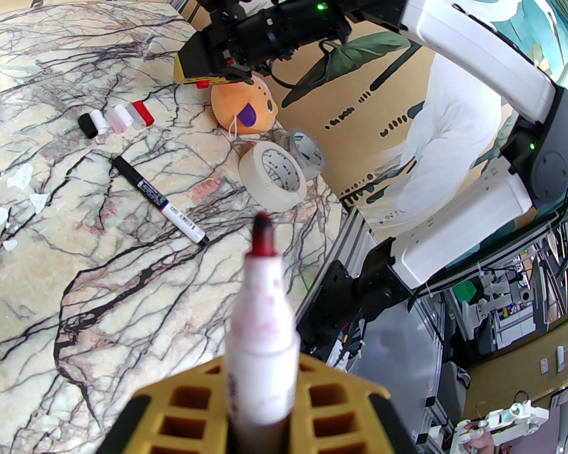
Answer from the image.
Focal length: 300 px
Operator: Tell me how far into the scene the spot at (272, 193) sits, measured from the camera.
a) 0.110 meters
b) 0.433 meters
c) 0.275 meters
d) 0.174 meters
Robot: b
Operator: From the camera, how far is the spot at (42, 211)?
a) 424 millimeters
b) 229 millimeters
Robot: b
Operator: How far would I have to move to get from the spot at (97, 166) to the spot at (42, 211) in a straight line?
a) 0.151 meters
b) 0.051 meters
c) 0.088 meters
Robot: c
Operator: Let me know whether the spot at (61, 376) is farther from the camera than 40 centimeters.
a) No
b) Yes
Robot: a
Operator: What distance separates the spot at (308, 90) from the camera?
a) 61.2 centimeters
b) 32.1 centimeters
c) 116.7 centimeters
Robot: a
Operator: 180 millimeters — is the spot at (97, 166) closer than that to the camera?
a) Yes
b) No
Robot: b
